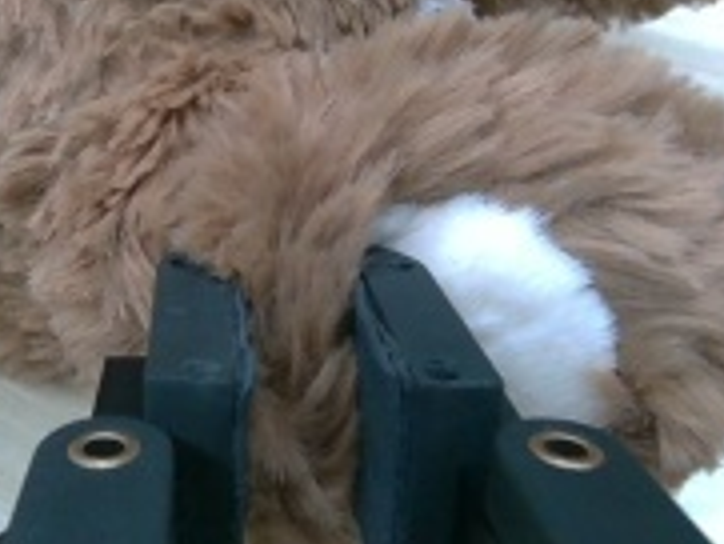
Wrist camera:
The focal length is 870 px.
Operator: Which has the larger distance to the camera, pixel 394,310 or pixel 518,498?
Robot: pixel 394,310
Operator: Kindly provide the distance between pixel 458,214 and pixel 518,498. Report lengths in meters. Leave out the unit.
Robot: 0.047
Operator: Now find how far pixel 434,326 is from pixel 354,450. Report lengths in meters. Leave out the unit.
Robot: 0.016
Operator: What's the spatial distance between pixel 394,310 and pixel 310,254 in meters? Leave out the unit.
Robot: 0.012
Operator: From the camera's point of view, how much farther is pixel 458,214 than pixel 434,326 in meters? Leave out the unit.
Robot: 0.022
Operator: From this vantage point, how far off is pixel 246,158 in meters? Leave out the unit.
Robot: 0.103
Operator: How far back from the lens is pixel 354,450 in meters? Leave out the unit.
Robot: 0.092
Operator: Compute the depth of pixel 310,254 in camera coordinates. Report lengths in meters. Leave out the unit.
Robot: 0.096
